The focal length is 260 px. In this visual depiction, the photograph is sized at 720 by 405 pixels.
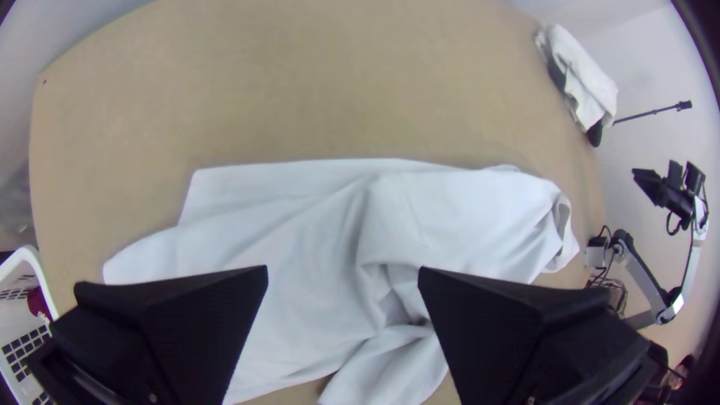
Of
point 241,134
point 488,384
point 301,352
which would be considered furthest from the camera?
point 241,134

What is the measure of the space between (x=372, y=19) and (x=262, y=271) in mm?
321

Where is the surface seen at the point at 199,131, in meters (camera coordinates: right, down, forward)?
(-0.128, -0.068, 0.200)

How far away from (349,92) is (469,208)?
0.539 ft

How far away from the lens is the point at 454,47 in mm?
306

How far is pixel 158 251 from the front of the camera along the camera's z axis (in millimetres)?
168

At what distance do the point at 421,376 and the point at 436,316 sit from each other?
8.52 inches

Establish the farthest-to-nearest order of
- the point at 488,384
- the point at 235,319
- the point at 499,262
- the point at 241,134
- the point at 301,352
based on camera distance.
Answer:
the point at 499,262 > the point at 241,134 > the point at 301,352 > the point at 235,319 > the point at 488,384

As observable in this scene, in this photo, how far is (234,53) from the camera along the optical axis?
0.212m

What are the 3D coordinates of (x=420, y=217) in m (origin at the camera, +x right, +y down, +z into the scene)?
(0.066, 0.009, 0.210)

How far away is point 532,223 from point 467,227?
115mm

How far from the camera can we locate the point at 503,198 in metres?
0.243

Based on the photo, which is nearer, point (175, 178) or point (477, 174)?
point (175, 178)

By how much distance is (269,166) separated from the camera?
8.54 inches

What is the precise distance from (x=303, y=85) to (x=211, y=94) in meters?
0.090

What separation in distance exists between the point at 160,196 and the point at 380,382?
280 millimetres

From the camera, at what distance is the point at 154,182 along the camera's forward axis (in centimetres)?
18.5

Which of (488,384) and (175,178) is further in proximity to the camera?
(175,178)

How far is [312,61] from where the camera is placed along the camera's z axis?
236mm

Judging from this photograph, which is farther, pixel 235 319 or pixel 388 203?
pixel 388 203

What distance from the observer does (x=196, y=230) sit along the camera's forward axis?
17.2 cm

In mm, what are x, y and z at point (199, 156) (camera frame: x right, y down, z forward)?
(-124, -45, 199)

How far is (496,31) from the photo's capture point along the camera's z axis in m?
0.360
